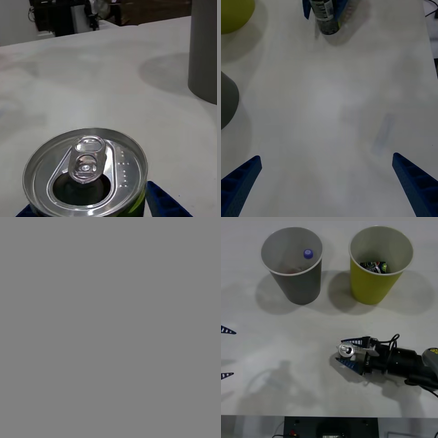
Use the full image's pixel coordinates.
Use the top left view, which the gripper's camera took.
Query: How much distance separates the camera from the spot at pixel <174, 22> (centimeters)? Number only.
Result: 84.5
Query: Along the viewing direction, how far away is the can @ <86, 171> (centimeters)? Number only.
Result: 8.4
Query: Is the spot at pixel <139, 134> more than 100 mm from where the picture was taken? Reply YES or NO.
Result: YES
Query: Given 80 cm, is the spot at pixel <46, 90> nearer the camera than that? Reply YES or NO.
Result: YES
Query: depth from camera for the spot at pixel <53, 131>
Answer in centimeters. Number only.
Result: 27.9
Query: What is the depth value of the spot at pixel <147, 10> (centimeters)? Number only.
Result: 446.5
